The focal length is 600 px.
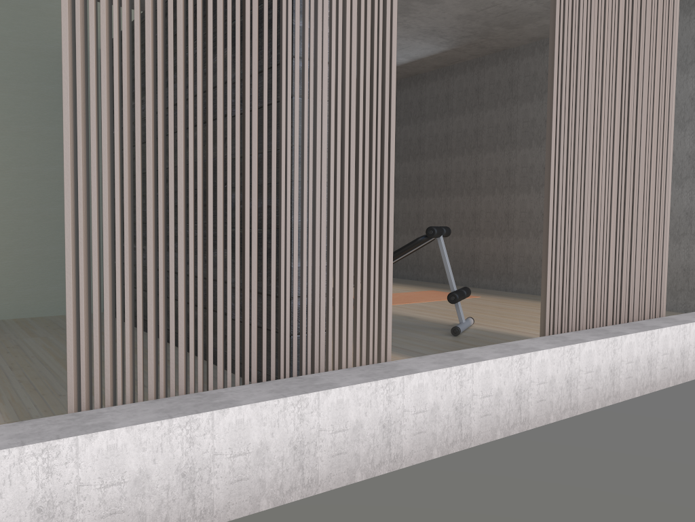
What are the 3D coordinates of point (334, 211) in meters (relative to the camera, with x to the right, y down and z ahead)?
(-0.04, -0.17, 2.07)

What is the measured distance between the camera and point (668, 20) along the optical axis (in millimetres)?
3264

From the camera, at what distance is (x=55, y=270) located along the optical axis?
4.77 meters

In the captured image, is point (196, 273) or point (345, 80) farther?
point (196, 273)

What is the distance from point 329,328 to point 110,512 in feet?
2.86

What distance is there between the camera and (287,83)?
6.23 ft

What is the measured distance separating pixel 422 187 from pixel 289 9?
20.6 ft

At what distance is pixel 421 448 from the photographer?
2043mm

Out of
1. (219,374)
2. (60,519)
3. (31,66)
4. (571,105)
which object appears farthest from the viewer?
(31,66)

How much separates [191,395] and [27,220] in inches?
142

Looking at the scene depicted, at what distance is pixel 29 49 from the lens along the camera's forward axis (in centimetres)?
458

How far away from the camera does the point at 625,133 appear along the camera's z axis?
307 cm

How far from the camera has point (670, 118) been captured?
3325 mm

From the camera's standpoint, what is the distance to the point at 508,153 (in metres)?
6.90

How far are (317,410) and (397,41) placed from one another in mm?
5665

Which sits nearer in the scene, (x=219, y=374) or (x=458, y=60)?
(x=219, y=374)

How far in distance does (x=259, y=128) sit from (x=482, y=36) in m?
4.48

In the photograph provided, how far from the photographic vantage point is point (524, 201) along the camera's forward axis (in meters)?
6.73

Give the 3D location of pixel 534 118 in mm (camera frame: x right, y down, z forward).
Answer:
(2050, -1559, 6597)

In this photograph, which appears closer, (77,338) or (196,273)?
(77,338)

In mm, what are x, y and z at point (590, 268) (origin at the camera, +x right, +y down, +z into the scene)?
(1187, 38, 2945)

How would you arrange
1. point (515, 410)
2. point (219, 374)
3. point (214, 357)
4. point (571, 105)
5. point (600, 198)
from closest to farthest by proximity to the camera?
point (219, 374) < point (515, 410) < point (571, 105) < point (600, 198) < point (214, 357)

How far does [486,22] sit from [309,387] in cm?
518
